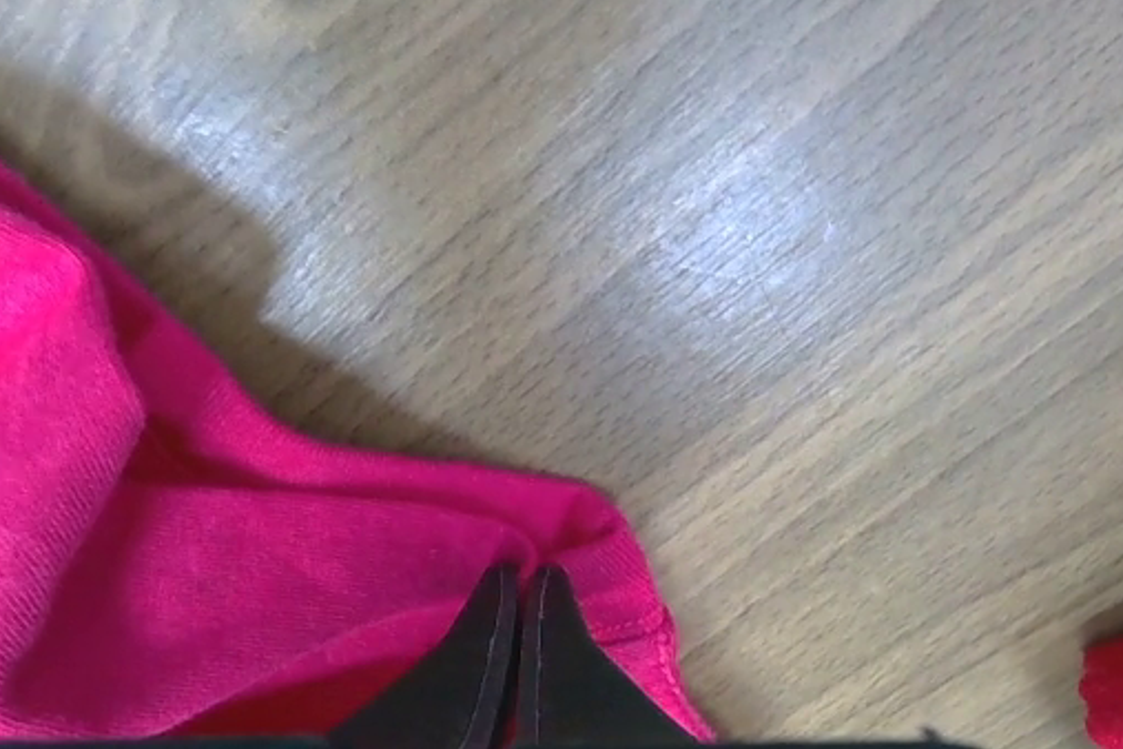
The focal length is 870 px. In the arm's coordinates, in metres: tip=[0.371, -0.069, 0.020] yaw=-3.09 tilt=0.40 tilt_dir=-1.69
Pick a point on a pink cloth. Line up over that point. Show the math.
Pink cloth: pixel (96, 548)
Where the gripper would land: (525, 566)
Error right in the image ≈ -0.062 m
Error up in the image ≈ 0.019 m
Image right, in the arm's axes = (cos(yaw), sin(yaw)) = (cos(-3.09), sin(-3.09)) = (-0.999, -0.052)
Image up, in the arm's axes = (-sin(yaw), cos(yaw)) = (0.052, -0.999)
Move = error right × image right + error up × image up = -0.062 × (-0.999, -0.052) + 0.019 × (0.052, -0.999) = (0.063, -0.016) m
Target = tip + move = (0.371, -0.069) + (0.063, -0.016) = (0.434, -0.085) m
Distance to move = √(0.063² + (-0.016)²) = 0.065 m
Lined up before moving (within 0.02 m)? 0.065 ≥ 0.02, so no
